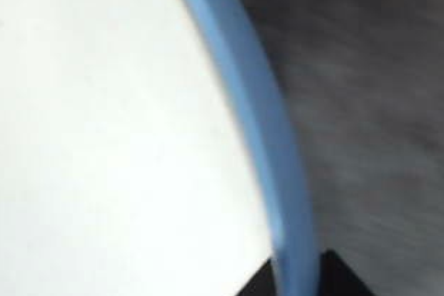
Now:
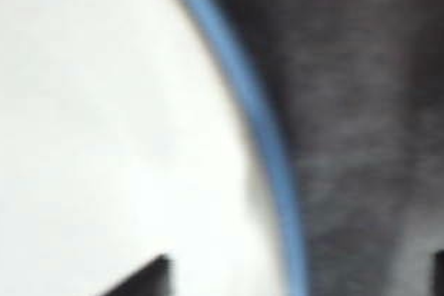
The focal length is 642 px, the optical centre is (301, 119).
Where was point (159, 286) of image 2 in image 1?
on the gripper
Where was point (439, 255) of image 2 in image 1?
on the gripper
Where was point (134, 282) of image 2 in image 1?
on the gripper
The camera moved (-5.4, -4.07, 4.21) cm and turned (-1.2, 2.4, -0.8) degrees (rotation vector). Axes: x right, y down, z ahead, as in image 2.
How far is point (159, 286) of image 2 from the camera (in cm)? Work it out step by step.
Same point in image 1: it moves with the camera, so can't triangulate
Depth: about 11.1 cm
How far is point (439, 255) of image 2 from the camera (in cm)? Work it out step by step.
Same point in image 1: it moves with the camera, so can't triangulate
Depth: about 12.0 cm
